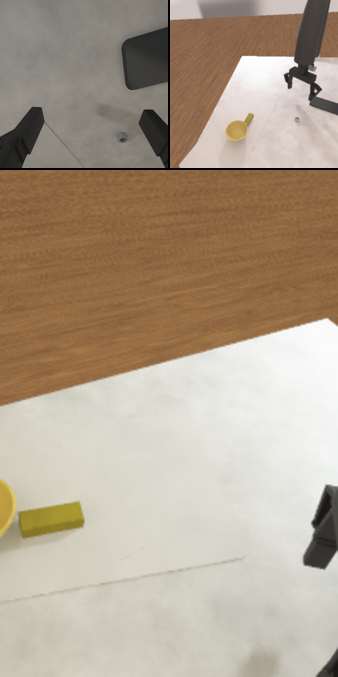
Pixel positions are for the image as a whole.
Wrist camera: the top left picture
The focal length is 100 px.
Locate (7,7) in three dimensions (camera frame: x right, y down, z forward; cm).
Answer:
(-7.6, -7.6, 10.4)

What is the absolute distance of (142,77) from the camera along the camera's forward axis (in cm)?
13.5

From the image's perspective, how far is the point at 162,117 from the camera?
183mm

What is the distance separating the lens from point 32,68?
0.441 ft

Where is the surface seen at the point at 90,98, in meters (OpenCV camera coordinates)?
(0.011, 0.022, 0.159)

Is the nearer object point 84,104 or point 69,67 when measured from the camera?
point 69,67

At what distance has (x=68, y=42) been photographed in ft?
0.394

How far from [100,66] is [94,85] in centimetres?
3.0

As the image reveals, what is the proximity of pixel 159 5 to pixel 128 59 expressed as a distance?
2.32 inches

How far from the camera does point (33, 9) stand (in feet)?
0.343

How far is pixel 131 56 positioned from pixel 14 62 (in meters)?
0.144

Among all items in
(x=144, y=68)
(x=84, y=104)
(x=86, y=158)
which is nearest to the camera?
(x=144, y=68)

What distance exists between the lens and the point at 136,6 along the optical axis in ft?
0.341

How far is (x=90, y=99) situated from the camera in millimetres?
161

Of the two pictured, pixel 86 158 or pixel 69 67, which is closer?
pixel 69 67

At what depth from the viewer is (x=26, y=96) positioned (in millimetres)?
156

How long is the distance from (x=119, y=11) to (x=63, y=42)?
0.222 feet
